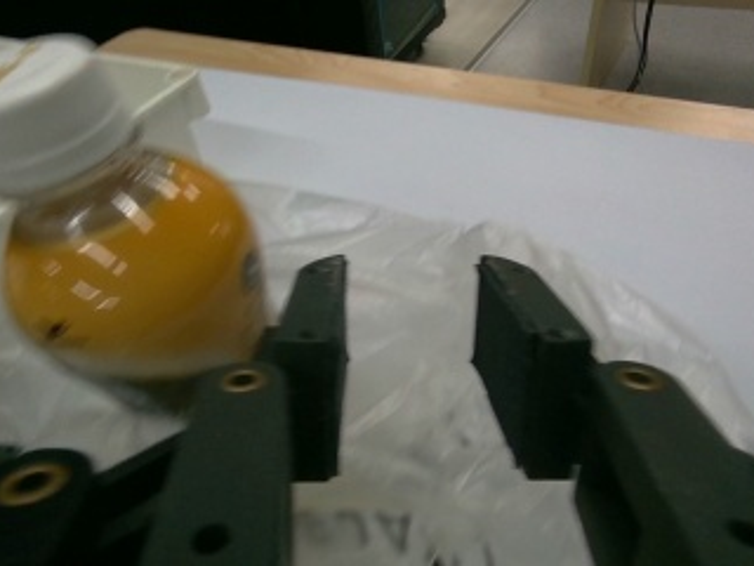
Q: The bottle, length end to end?
Options: 7 cm | 26 cm | 14 cm | 49 cm
A: 7 cm
Q: How broad is the bottle?
Options: 3 cm | 5 cm | 7 cm
A: 5 cm
